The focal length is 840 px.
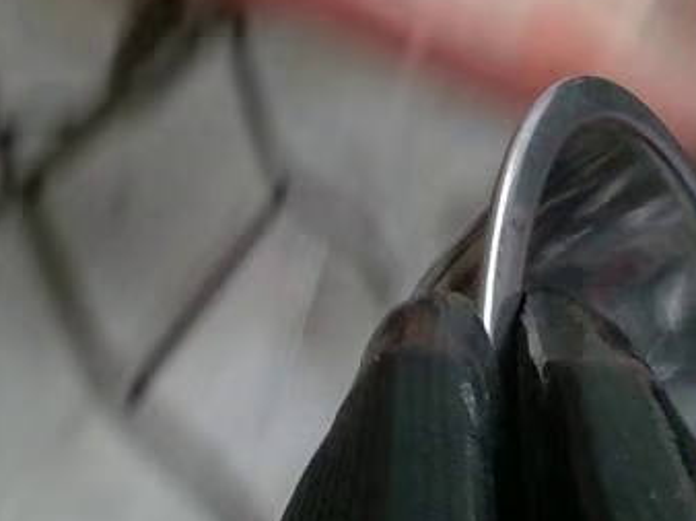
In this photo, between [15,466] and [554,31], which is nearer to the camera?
[554,31]

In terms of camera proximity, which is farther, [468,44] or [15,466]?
[15,466]

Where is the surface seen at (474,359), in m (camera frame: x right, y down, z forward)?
(0.011, 0.009, 0.075)

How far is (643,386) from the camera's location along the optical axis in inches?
2.76

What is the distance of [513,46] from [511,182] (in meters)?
0.214

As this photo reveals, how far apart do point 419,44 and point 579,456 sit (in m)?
0.234

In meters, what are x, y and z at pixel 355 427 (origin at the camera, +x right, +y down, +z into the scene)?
(0.001, 0.014, 0.068)

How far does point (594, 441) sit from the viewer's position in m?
0.063

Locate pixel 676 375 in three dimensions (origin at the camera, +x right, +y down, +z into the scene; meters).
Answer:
(0.077, 0.027, 0.189)

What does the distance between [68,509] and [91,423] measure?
0.110 meters

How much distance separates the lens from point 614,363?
0.072 metres

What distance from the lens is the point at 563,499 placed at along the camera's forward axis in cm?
6.2

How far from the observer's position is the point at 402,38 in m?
0.278

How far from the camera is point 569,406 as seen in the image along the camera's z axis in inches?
2.61

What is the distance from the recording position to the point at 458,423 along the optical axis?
0.067 m

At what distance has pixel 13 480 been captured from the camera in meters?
0.930

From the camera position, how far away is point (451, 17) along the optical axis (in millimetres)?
301

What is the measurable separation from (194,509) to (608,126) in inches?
34.94

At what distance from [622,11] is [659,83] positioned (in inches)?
2.62
